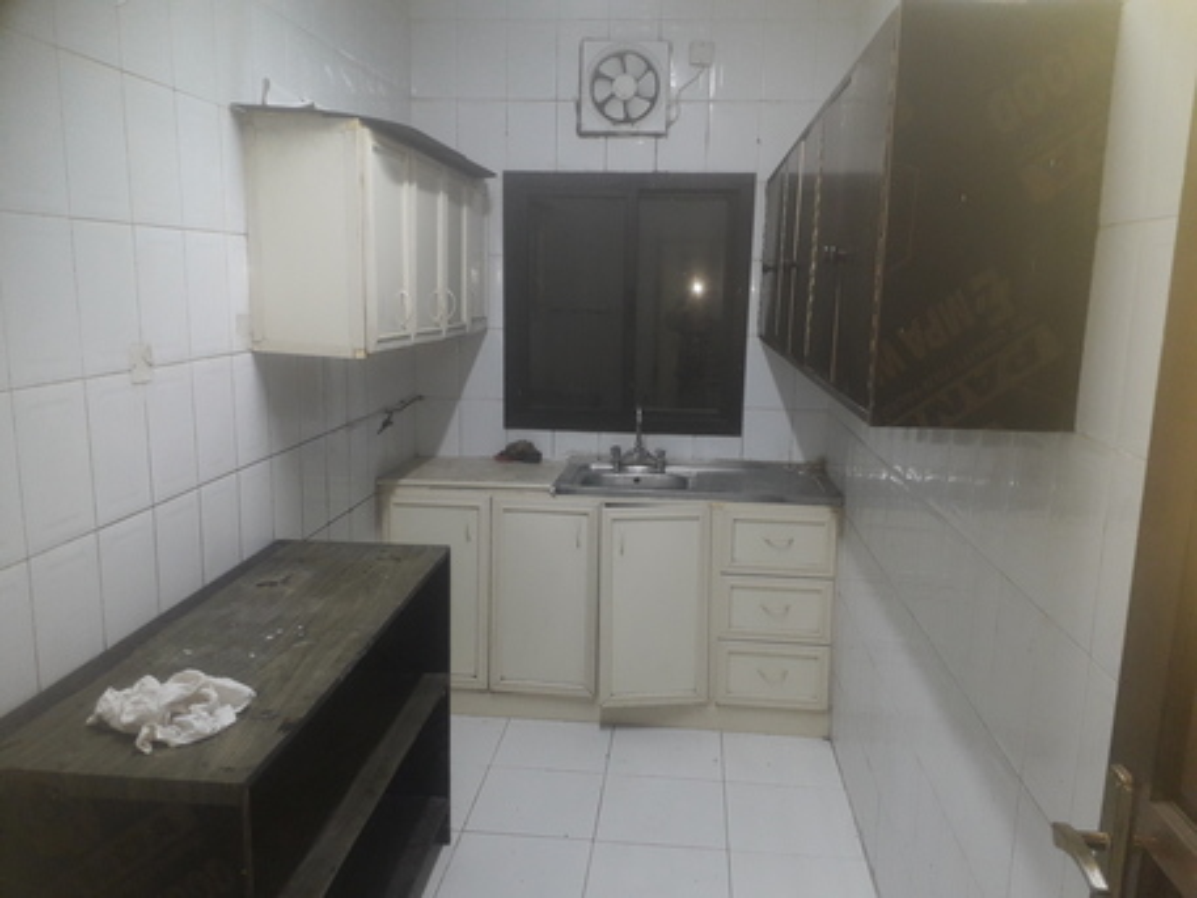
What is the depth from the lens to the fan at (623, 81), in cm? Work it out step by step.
Edges: (623, 40), (623, 135)
True size across the line of sight ≈ 37.5 cm
Apparent size = 135 - 40 = 95 px
Focal length ≈ 930 px
Distance = focal length × true size / apparent size = 930 × 37.5 / 95 = 367.1 cm
